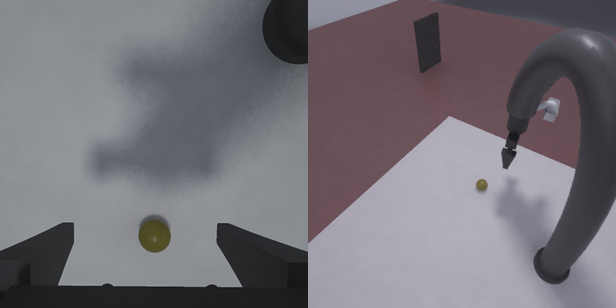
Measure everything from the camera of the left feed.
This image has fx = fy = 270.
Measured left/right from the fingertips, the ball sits 2.0cm to the right.
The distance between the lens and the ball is 30.9cm.
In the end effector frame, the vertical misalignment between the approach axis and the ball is 5.7cm down.
